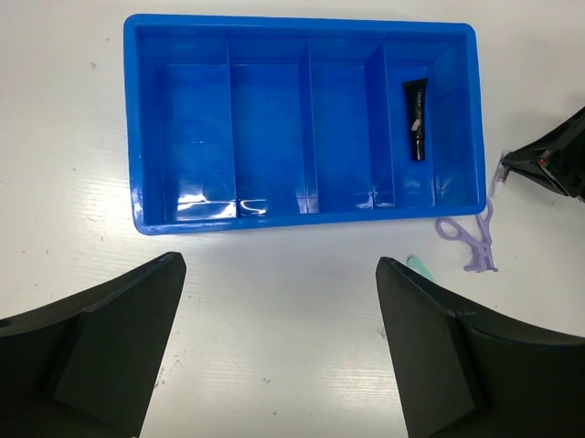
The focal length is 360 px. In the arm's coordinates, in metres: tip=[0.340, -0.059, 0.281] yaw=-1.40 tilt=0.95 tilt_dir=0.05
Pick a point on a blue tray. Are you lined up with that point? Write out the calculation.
Blue tray: at (302, 220)
Spot straight below the gripper: (247, 249)
Error right in the image ≈ 0.047 m
Error up in the image ≈ 0.029 m
Image right, in the arm's axes = (cos(yaw), sin(yaw)) = (cos(-1.40), sin(-1.40)) = (0.170, -0.985)
Image up, in the arm's axes = (-sin(yaw), cos(yaw)) = (0.985, 0.170)
Move = error right × image right + error up × image up = 0.047 × (0.170, -0.985) + 0.029 × (0.985, 0.170) = (0.037, -0.041) m
Goal = tip + move = (0.340, -0.059) + (0.037, -0.041) = (0.377, -0.100) m
Distance to move = √(0.037² + (-0.041)²) = 0.055 m
Lined up (within 0.02 m)? 0.055 ≥ 0.02, so no
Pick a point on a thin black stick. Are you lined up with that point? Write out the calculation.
Thin black stick: at (416, 121)
Spot straight below the gripper: (247, 249)
Error right in the image ≈ 0.198 m
Error up in the image ≈ 0.156 m
Image right, in the arm's axes = (cos(yaw), sin(yaw)) = (cos(-1.40), sin(-1.40)) = (0.170, -0.985)
Image up, in the arm's axes = (-sin(yaw), cos(yaw)) = (0.985, 0.170)
Move = error right × image right + error up × image up = 0.198 × (0.170, -0.985) + 0.156 × (0.985, 0.170) = (0.187, -0.169) m
Goal = tip + move = (0.340, -0.059) + (0.187, -0.169) = (0.527, -0.228) m
Distance to move = √(0.187² + (-0.169)²) = 0.252 m
Lined up (within 0.02 m)? 0.252 ≥ 0.02, so no
